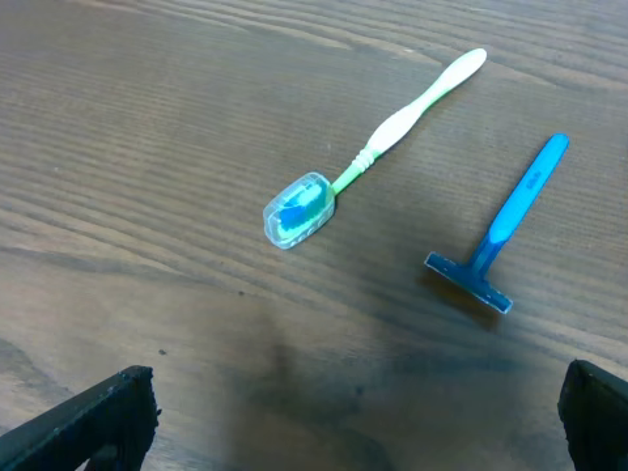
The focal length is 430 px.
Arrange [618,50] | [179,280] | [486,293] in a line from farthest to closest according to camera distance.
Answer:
[618,50]
[179,280]
[486,293]

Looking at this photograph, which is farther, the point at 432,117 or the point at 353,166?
the point at 432,117

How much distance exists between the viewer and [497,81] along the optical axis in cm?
25.9

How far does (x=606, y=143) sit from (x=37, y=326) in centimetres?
30.9

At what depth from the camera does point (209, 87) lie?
0.27m

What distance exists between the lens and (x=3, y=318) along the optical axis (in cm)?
20.4

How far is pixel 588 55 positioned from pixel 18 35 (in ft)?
1.27

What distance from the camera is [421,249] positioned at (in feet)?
0.67

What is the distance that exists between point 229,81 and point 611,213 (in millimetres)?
234

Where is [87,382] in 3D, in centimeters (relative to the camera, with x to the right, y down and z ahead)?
(-9.5, 6.2, 18.6)

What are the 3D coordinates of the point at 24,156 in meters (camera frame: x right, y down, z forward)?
(-0.163, -0.045, 0.252)

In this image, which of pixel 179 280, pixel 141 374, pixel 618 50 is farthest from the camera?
pixel 618 50

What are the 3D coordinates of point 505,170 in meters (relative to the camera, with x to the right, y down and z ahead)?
(0.105, -0.036, 0.225)

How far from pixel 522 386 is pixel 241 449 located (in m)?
0.12

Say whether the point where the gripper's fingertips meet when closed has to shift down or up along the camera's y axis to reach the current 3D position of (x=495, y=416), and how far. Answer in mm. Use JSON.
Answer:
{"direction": "down", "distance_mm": 40}

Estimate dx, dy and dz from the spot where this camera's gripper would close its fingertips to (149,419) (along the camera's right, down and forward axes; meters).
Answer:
(-0.043, 0.007, 0.002)

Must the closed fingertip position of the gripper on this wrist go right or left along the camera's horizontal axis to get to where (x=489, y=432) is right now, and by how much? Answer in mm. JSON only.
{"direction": "right", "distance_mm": 63}

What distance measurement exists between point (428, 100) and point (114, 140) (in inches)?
7.25

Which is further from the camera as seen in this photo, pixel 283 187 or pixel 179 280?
pixel 283 187

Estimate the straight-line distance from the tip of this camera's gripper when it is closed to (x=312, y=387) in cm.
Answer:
8.9

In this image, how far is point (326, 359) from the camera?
0.18 meters

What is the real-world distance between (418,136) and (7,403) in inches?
9.13

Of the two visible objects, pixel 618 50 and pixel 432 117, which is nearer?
pixel 432 117

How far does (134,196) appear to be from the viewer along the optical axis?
0.765ft

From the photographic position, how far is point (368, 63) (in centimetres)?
27.4

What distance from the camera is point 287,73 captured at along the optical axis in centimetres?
27.3

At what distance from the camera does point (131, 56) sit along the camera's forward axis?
0.29 meters
